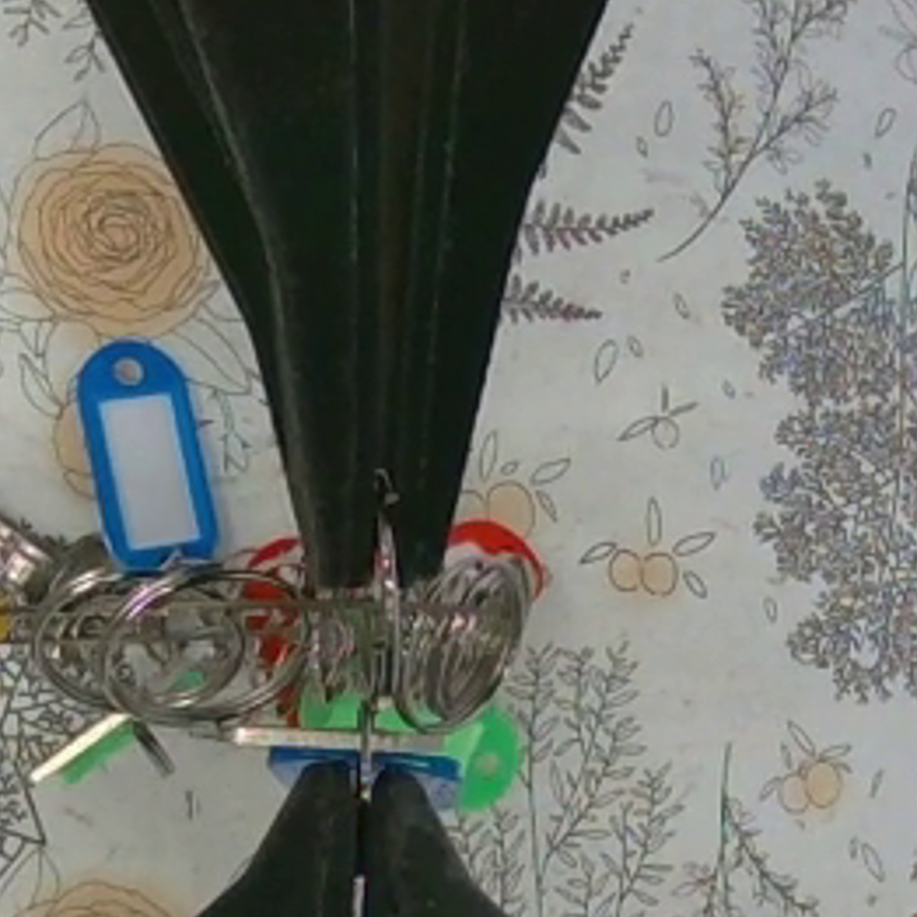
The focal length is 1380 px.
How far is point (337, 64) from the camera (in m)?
0.102
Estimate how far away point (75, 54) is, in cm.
27.4
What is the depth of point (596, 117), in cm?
30.5
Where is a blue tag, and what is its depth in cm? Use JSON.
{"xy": [134, 404], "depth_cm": 26.8}
